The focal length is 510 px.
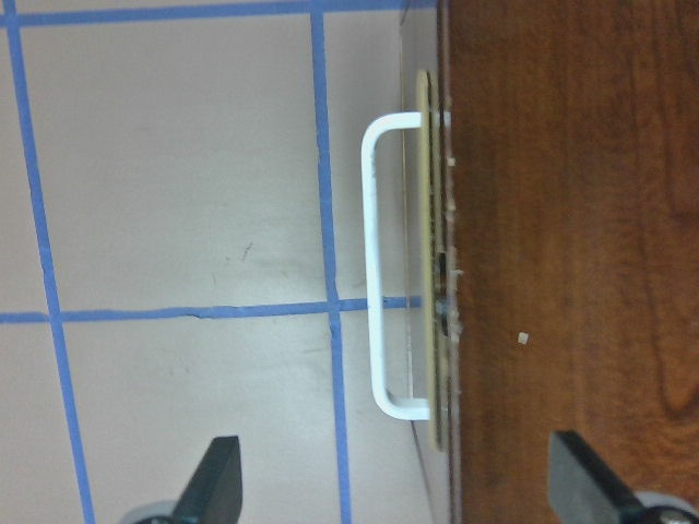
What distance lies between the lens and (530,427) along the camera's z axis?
26.2 cm

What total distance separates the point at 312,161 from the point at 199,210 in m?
0.098

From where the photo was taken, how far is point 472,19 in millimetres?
243

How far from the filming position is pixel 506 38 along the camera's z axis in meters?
0.243

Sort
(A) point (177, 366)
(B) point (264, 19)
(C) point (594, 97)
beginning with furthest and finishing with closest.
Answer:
(A) point (177, 366) > (B) point (264, 19) > (C) point (594, 97)

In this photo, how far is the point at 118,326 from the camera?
1.358 ft

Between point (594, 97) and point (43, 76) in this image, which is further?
point (43, 76)

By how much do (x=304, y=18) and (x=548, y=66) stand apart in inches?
8.09

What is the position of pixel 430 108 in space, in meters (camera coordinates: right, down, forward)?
(0.041, -0.081, 0.262)

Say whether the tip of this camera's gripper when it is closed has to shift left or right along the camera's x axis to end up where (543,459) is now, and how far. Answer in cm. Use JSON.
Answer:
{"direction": "right", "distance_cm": 8.7}

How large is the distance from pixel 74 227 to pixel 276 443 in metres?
0.243

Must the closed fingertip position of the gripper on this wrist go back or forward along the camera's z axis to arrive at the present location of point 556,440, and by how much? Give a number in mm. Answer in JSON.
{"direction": "back", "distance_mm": 19}

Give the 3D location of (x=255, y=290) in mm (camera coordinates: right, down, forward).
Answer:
(-79, 22, 413)

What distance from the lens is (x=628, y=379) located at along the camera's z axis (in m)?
0.260

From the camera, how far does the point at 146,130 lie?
0.386 metres

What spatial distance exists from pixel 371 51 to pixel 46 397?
0.386 m

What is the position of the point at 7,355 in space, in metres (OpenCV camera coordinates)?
(-0.284, 0.075, 0.415)

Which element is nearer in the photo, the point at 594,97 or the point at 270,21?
the point at 594,97

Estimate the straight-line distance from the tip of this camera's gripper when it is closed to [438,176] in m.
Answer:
0.140

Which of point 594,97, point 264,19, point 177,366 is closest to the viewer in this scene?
point 594,97

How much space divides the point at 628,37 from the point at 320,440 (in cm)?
36.5

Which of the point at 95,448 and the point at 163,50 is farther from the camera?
the point at 95,448

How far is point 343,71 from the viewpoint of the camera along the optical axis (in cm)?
38.5

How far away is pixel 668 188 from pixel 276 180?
26.3 cm

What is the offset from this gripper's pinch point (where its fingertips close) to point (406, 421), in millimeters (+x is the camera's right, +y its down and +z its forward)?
(35, 80, 281)

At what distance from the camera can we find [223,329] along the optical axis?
41.8cm

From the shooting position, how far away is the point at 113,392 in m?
0.424
